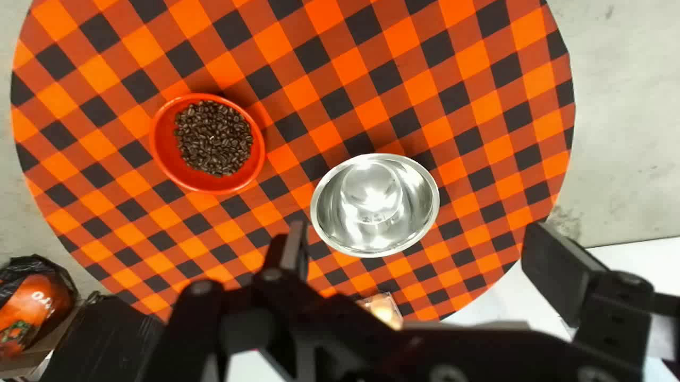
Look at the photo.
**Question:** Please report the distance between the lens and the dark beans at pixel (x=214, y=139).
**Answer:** approx. 60.7 centimetres

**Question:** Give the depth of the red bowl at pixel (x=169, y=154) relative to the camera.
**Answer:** approx. 60.9 centimetres

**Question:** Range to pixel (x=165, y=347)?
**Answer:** approx. 8.6 centimetres

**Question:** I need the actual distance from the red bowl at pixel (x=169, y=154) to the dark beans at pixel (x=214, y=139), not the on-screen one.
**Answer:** approx. 7.5 centimetres

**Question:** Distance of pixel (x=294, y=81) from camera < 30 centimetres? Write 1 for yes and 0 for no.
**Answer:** 0

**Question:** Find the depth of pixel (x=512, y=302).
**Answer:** approx. 157.5 centimetres

